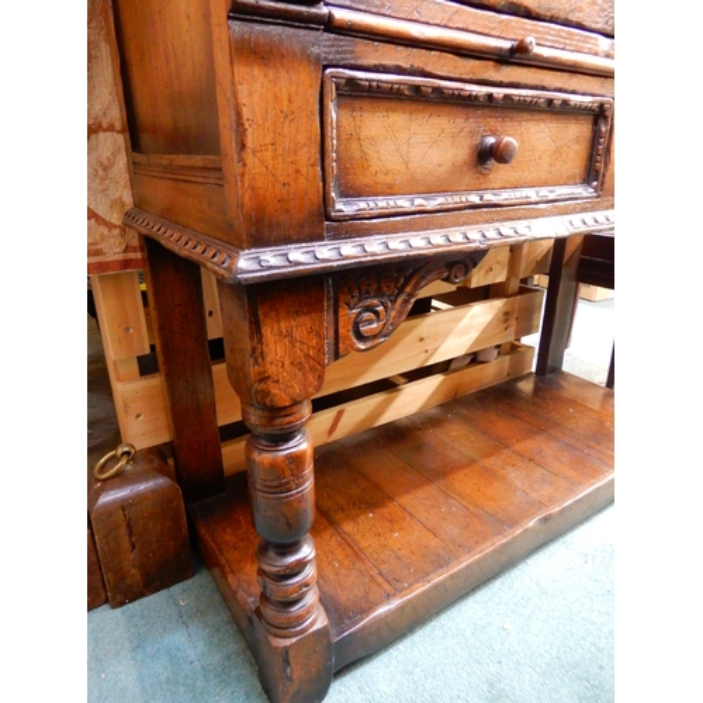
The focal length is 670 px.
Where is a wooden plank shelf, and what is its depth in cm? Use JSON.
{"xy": [428, 504], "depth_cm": 106.7}
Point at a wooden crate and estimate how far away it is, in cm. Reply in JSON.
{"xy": [353, 376], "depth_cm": 121.8}
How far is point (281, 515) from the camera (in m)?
0.731
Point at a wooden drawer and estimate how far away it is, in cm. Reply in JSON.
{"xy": [447, 142], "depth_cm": 70.8}
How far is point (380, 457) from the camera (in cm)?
119.1
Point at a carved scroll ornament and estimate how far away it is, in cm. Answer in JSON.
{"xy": [387, 298], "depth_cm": 71.6}
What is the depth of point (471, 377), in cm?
144.8
